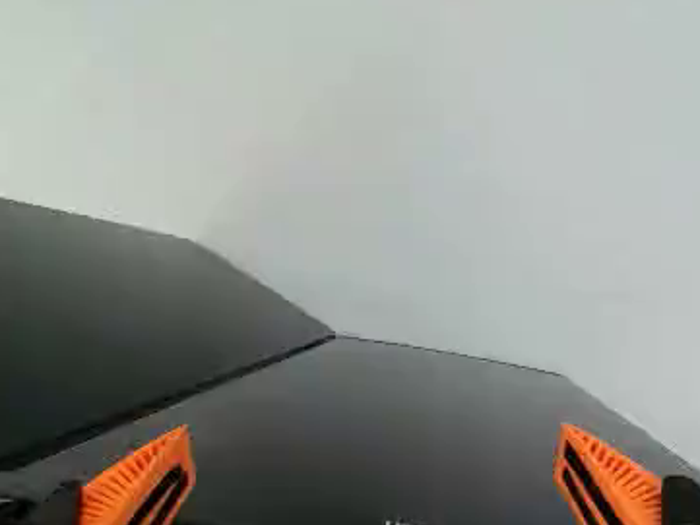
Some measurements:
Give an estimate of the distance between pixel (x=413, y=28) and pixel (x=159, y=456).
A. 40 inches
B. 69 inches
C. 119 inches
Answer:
A
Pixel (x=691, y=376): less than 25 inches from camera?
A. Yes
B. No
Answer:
B
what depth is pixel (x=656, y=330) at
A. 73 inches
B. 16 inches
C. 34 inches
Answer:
C
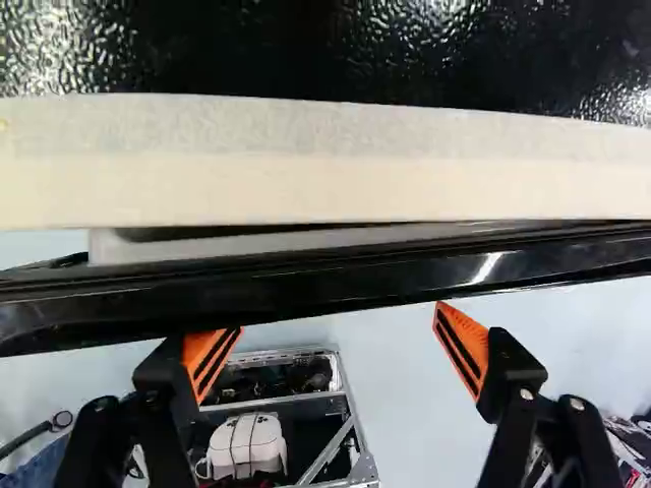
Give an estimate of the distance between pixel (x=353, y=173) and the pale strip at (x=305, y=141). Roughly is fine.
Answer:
1 inch
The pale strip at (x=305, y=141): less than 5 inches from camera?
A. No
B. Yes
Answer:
B
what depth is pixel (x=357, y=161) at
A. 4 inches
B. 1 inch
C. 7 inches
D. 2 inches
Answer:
A
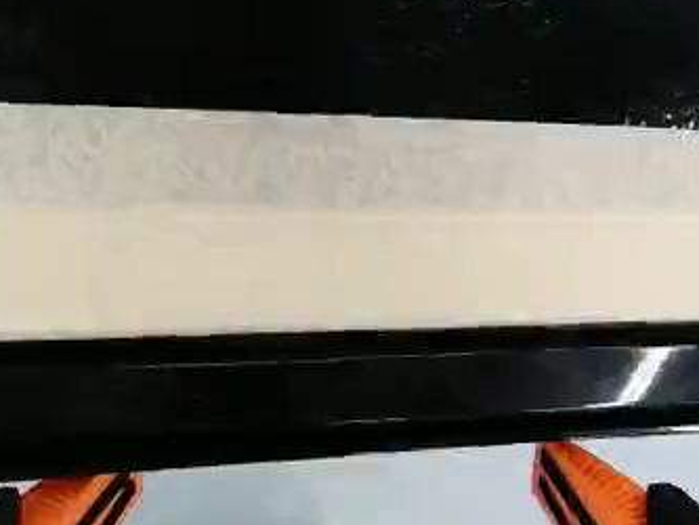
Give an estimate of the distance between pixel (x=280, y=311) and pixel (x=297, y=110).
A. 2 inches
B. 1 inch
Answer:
A
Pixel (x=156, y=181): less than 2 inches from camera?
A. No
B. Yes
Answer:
A
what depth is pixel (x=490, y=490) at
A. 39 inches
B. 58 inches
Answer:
A
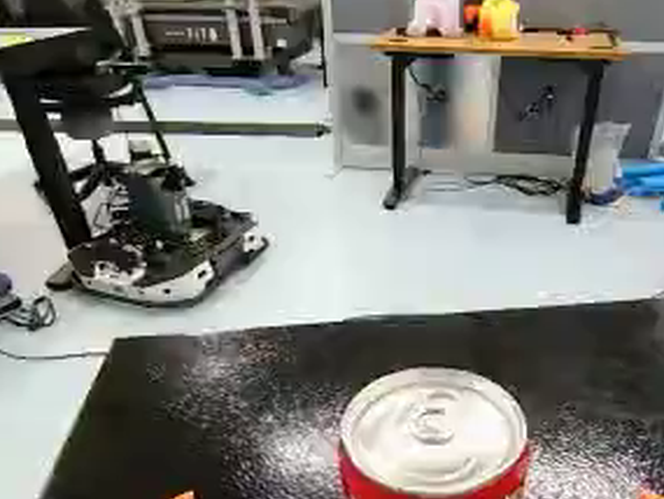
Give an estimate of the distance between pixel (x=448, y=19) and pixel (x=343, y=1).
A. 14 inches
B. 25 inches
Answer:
B
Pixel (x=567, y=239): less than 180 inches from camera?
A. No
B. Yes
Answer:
B
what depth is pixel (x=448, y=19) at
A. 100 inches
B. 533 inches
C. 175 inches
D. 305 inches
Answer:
A
